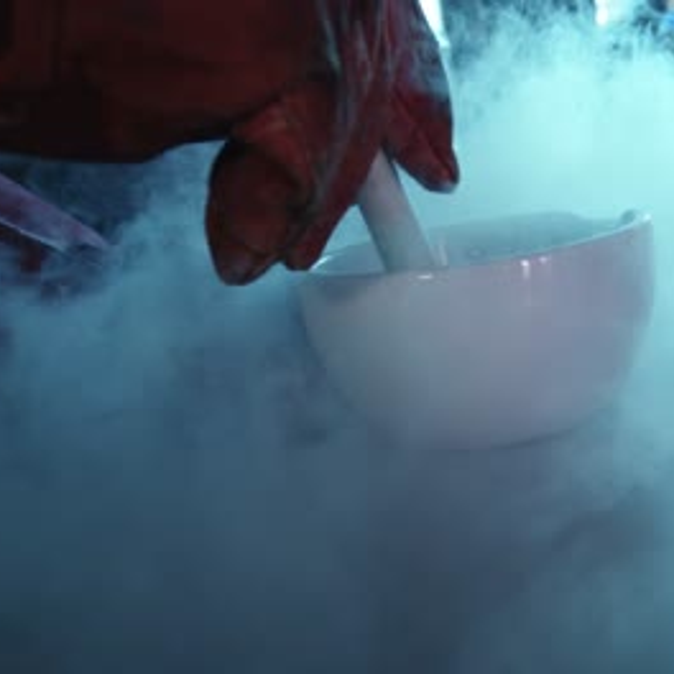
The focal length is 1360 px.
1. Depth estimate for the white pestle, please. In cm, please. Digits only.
50.3
